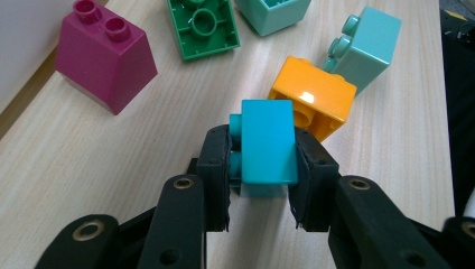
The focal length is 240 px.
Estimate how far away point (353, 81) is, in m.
0.123
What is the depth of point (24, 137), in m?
0.109
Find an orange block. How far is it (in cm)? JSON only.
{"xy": [320, 93], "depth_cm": 9.7}
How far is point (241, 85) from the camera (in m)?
0.132
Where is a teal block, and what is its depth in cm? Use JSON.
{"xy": [362, 50], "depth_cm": 10.9}
